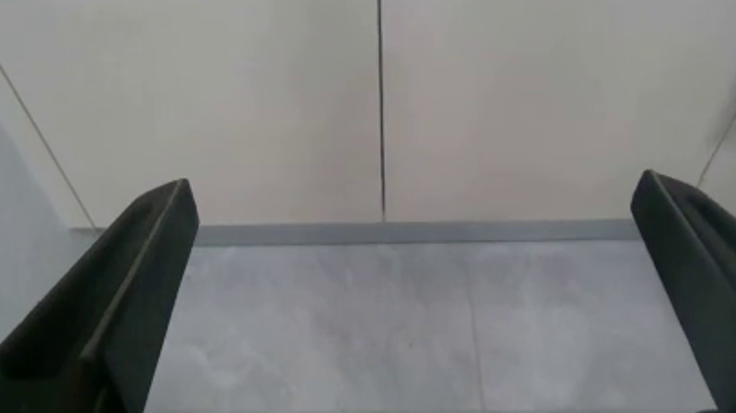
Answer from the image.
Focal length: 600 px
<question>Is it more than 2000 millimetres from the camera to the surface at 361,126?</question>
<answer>no</answer>
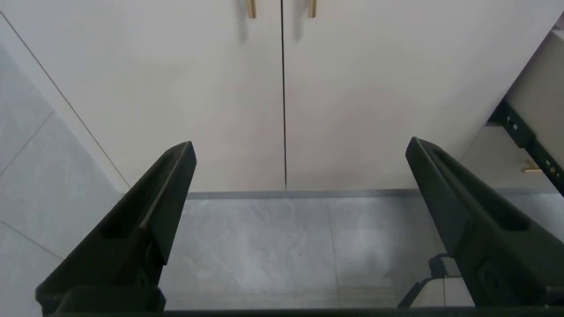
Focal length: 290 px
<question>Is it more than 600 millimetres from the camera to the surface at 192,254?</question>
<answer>yes</answer>
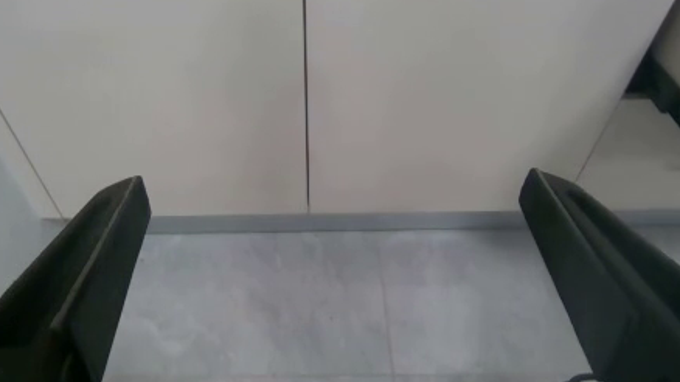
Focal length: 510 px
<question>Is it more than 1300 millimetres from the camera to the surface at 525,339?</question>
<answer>no</answer>
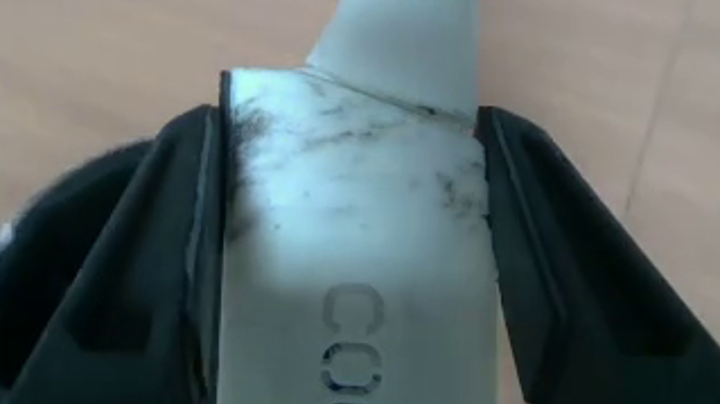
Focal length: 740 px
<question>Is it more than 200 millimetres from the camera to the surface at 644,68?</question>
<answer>yes</answer>
